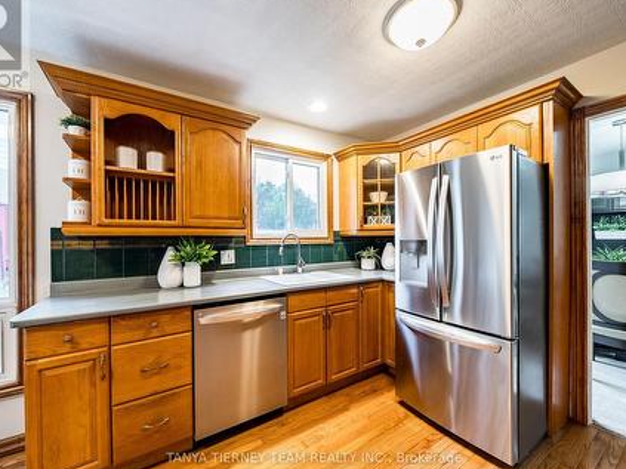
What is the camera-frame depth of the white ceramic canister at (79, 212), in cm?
161.5
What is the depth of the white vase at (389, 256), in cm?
297.9
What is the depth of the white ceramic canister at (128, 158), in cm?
177.1
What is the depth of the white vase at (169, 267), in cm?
194.6
